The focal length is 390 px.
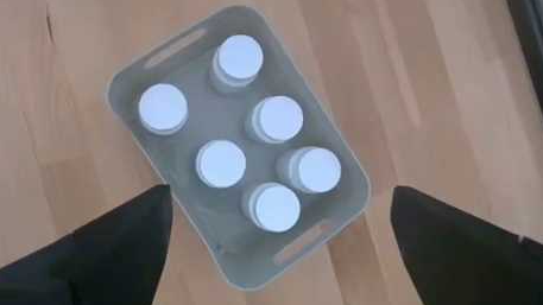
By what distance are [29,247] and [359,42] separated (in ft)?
1.226

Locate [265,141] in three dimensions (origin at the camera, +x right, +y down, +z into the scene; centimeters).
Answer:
(-0.5, -0.9, 31.9)

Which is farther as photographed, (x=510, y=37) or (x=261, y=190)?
(x=510, y=37)

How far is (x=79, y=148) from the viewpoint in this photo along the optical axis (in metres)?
0.342

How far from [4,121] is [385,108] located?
368 mm

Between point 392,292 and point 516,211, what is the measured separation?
16.8 cm

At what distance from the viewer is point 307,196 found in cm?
35.1

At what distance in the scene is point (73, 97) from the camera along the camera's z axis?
1.118 ft

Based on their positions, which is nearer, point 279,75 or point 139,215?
point 139,215

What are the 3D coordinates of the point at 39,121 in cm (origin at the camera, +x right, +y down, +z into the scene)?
(-21.1, -2.8, 33.5)

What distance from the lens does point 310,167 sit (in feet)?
1.018

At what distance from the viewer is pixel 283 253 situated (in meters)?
0.368

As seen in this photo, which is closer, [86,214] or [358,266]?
[86,214]

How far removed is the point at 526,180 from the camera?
0.445 m

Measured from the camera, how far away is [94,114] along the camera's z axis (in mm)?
345

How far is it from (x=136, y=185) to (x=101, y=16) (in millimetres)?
163

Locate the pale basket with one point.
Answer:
(244,147)

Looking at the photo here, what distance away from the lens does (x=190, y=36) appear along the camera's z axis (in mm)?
302
